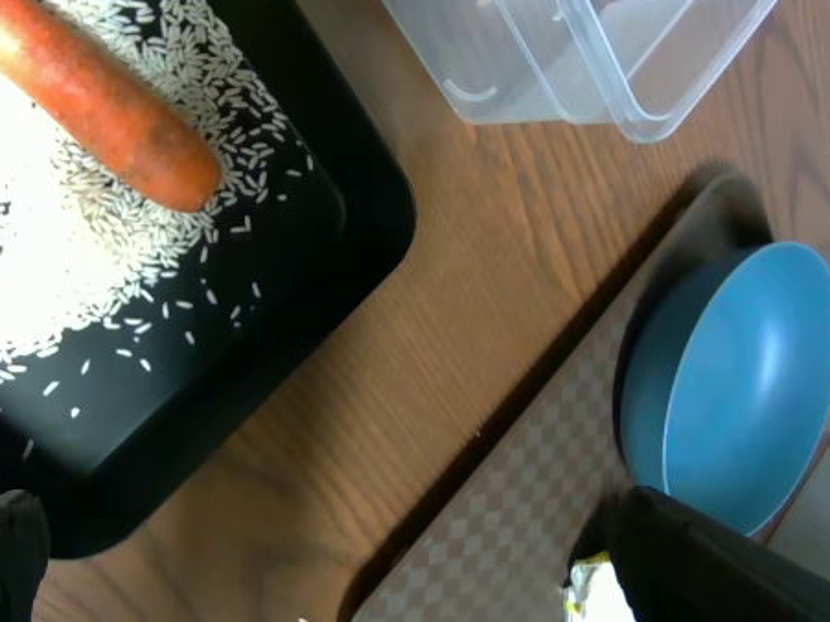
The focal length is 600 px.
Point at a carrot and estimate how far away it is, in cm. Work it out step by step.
Position in the image: (124, 124)
Edge pixels: (38, 102), (89, 42)
Span in the image = sqrt((89 - 38)^2 + (102 - 42)^2) = 79 px
Physical span: about 2.5 cm
Distance = focal length * physical span / span in the image = 600 * 2.5 / 79 = 19.0 cm
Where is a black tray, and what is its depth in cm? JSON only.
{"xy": [107, 464], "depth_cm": 23.2}
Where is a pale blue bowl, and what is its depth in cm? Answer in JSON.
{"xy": [737, 354], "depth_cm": 42.5}
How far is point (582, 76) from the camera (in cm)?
20.5
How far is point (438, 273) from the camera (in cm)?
29.8
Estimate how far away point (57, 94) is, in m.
0.18
